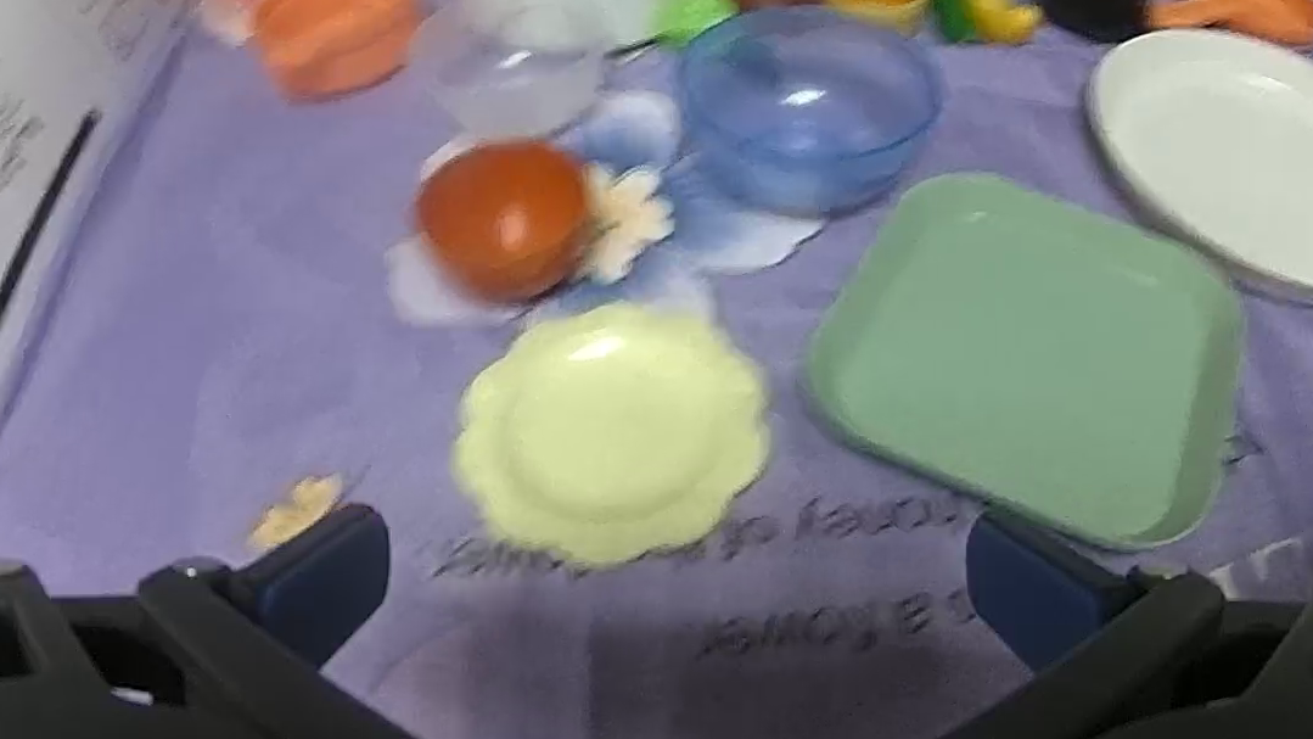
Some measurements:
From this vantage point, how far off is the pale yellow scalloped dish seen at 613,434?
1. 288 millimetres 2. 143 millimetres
1
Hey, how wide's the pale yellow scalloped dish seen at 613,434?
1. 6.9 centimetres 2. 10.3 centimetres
2
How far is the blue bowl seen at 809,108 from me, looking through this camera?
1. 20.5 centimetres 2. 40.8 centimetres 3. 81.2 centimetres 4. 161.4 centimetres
2
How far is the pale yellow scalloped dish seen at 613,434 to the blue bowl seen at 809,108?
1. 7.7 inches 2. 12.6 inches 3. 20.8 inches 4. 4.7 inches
1
